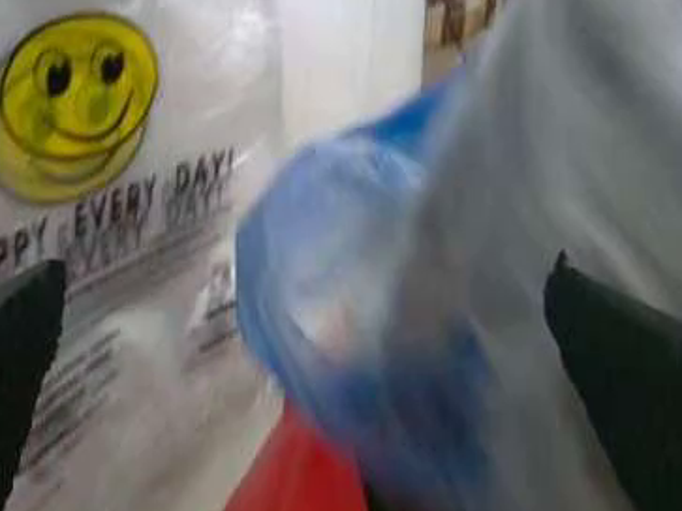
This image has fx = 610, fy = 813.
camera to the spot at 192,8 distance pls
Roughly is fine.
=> 39 centimetres
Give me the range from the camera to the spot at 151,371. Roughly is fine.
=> 38 centimetres
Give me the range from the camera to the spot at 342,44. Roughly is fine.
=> 59 centimetres
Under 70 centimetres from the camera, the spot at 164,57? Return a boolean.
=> True
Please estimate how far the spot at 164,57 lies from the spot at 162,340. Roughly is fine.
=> 14 centimetres
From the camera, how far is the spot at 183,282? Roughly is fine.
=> 41 centimetres
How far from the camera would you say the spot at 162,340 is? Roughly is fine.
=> 39 centimetres
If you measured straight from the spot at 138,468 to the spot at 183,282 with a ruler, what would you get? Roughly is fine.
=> 10 centimetres
